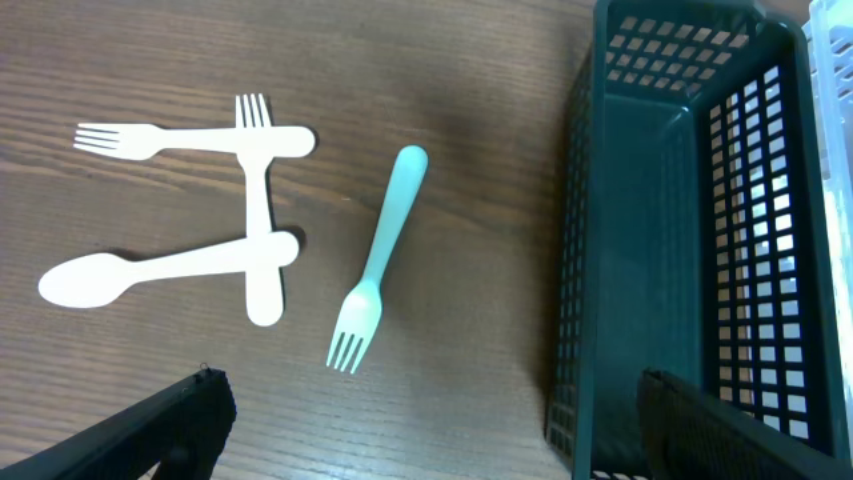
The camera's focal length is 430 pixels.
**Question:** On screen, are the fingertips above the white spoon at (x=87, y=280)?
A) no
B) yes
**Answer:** A

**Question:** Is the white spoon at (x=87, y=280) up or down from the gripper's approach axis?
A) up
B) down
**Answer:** B

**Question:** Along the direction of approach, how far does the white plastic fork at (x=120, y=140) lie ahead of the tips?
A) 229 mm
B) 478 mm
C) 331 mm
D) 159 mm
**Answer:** A

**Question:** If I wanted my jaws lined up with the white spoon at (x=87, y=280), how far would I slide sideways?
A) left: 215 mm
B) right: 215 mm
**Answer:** A

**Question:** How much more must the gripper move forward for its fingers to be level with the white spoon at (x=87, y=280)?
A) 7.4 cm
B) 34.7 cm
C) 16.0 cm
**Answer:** C

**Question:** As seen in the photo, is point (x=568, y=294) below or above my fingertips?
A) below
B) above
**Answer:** B

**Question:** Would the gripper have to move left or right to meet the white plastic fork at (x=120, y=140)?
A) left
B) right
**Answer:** A

